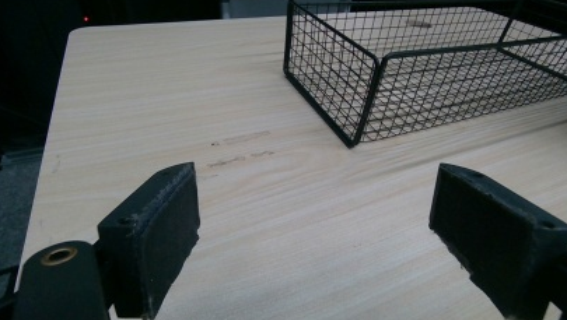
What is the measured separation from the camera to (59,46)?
3.843 ft

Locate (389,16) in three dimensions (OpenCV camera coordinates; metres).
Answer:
(0.207, -0.281, 0.586)

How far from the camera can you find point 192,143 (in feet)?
0.84

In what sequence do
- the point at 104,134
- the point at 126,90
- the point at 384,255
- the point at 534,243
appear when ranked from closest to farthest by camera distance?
the point at 534,243 → the point at 384,255 → the point at 104,134 → the point at 126,90

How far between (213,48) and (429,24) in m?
0.39

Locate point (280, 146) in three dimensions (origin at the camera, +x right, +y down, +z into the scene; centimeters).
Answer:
(-0.2, -1.2, 26.0)

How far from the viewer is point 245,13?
4.566 ft

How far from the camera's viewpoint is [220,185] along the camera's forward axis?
0.728ft

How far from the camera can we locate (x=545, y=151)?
0.27 metres

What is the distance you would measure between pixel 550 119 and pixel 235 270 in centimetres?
36.1

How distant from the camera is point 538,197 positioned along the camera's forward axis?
0.752 feet

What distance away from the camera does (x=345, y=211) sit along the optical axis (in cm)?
20.9

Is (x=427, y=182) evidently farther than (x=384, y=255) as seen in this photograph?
Yes

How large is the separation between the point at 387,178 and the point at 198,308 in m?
0.16

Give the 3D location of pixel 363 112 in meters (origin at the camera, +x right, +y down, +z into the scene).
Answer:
(0.063, -0.038, 0.239)

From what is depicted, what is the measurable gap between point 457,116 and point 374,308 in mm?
234

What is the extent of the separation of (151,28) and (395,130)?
376 mm

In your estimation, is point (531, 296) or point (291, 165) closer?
point (531, 296)

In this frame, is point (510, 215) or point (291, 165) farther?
point (291, 165)

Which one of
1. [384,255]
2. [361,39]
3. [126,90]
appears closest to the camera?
[384,255]

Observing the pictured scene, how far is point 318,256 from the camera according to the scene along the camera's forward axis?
18.3 cm

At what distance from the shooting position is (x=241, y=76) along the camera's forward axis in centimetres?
34.9

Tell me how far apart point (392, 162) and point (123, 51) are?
13.72 inches
